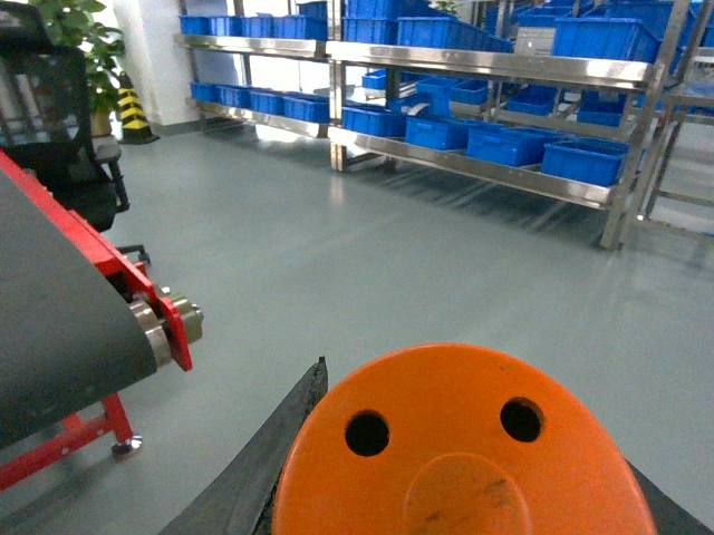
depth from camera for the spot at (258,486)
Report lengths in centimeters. Around 7.0 centimeters.
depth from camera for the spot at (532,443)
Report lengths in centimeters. Around 7.0 centimeters.
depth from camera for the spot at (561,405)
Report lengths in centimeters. Around 6.9 centimeters.
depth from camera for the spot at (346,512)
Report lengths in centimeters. Around 6.9 centimeters.
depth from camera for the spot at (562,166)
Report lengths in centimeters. Around 229.7 centimeters.
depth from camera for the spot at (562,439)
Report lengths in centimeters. Around 6.9 centimeters.
